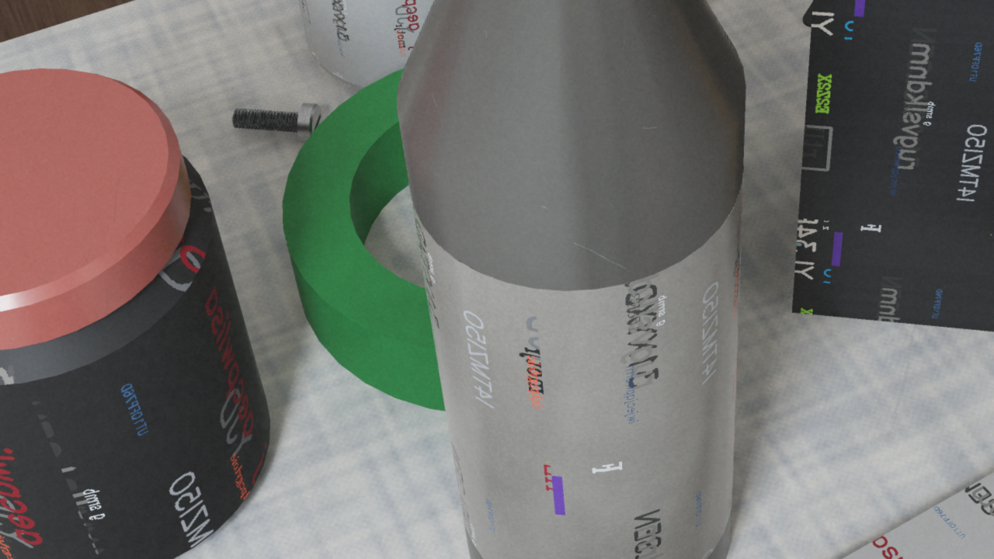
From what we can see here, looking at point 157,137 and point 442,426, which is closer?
point 157,137

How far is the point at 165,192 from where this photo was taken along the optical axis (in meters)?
0.357

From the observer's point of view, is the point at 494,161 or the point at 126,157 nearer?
the point at 494,161

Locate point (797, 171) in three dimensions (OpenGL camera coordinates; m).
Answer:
(0.083, 0.030, -0.483)

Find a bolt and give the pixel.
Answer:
(280, 119)

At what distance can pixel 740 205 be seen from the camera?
0.320 meters

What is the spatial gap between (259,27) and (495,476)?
0.233m

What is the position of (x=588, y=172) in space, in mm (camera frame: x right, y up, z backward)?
(15, 17, -286)

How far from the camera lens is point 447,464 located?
16.75 inches

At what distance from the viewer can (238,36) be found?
542 mm

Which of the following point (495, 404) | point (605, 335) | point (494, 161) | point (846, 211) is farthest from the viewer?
point (846, 211)

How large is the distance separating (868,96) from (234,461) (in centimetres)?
16.6

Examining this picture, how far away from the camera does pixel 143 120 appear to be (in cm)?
37.1

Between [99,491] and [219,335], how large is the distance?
0.042 meters

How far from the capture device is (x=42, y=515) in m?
0.384

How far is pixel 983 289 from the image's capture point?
42.8cm

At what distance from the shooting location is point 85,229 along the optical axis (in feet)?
1.148

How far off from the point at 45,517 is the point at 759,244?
0.196 metres
